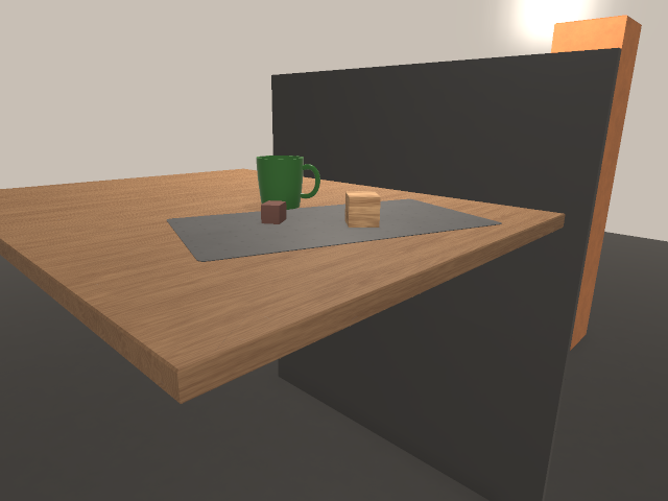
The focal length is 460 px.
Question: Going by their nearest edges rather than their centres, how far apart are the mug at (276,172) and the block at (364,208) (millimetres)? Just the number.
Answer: 122

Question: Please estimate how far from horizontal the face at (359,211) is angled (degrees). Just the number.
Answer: 90

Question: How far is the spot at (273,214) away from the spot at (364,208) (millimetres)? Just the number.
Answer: 153

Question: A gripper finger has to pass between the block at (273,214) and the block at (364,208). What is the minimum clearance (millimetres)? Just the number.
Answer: 104

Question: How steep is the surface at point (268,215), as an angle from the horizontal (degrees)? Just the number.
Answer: 90

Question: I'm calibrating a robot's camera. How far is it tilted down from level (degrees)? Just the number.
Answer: 16

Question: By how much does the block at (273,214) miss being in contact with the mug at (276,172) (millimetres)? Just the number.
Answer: 73

